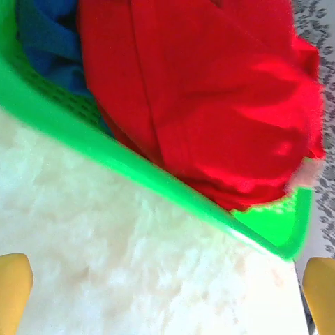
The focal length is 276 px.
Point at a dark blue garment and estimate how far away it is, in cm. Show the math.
Location: (50, 42)
Edge pixels: (26, 54), (80, 45)
Size in pixels = √((80 − 26)² + (54 − 45)²) = 55 px
Physical size ≈ 3.9 cm
Distance = focal length × physical size / size in pixels = 276 × 3.9 / 55 = 19.6 cm
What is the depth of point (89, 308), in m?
0.229
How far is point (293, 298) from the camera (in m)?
0.495
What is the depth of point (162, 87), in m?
0.189
